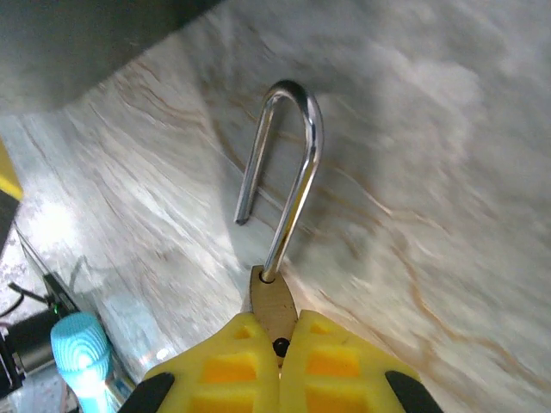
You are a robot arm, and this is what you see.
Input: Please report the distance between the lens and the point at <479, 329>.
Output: Around 6.6 centimetres
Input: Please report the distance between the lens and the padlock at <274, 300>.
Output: Around 9.3 centimetres
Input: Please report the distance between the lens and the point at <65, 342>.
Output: Around 29.4 centimetres
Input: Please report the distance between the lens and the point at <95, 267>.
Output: Around 27.8 centimetres
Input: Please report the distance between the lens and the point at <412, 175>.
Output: Around 6.7 centimetres
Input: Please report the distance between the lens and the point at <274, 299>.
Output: Around 9.3 centimetres
